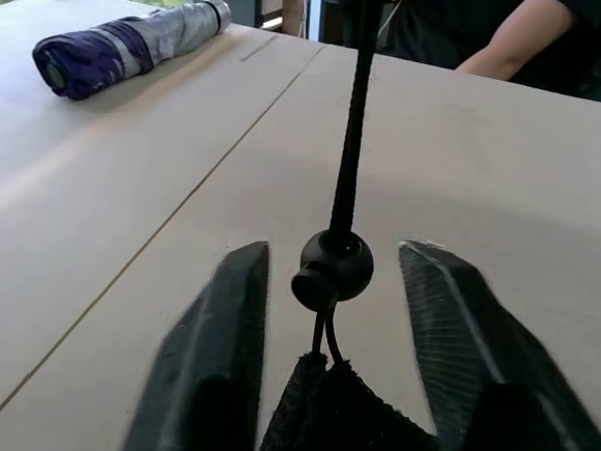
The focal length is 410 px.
Operator: The point at x=209, y=286 and the point at x=207, y=318: distance (meters)?
Robot: Approximately 0.010 meters
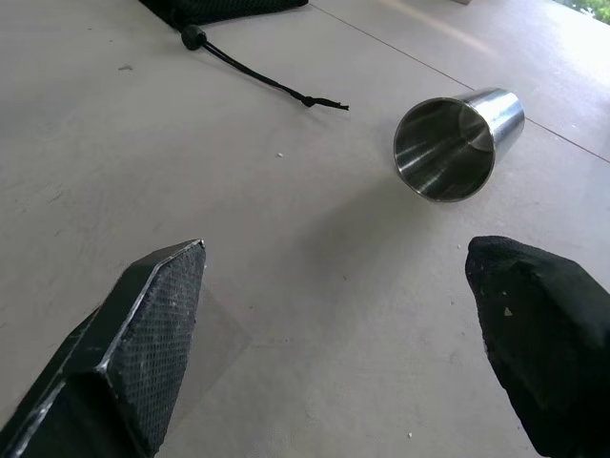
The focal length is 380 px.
Operator: The point at x=339, y=186 and the point at x=432, y=188: distance (meters)?
Robot: Approximately 0.068 meters
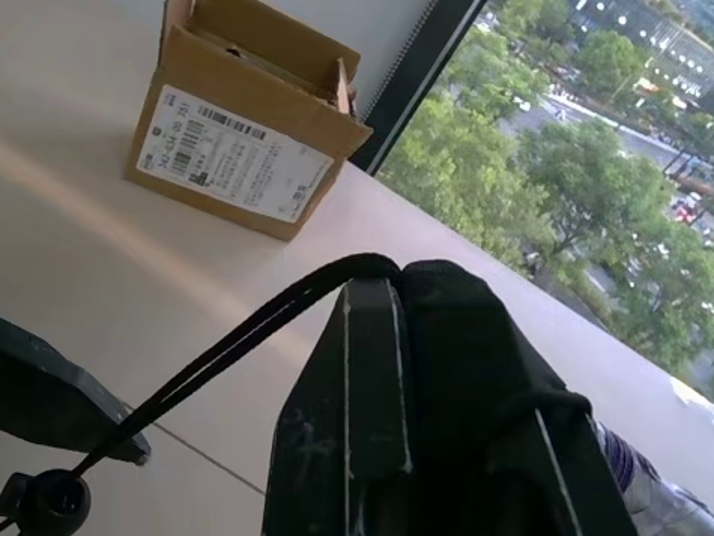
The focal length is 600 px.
Operator: The point at x=90, y=219 and the point at x=433, y=0: distance (meters)?
Robot: Approximately 0.595 meters
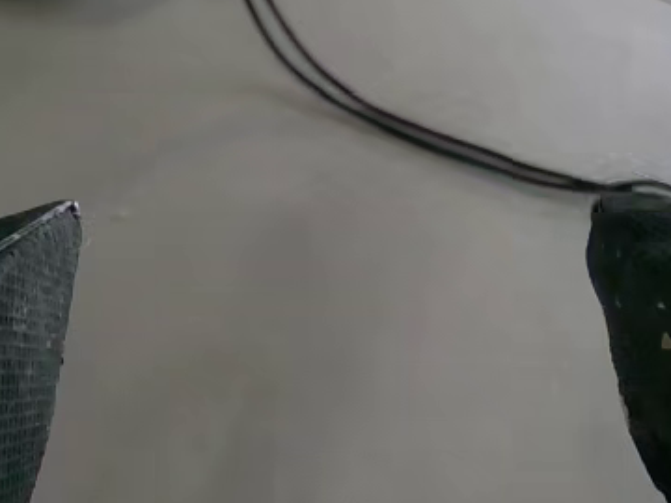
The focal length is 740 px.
Operator: The point at x=630, y=373 and the point at x=653, y=345: distance (meters)?
Robot: Approximately 0.007 meters
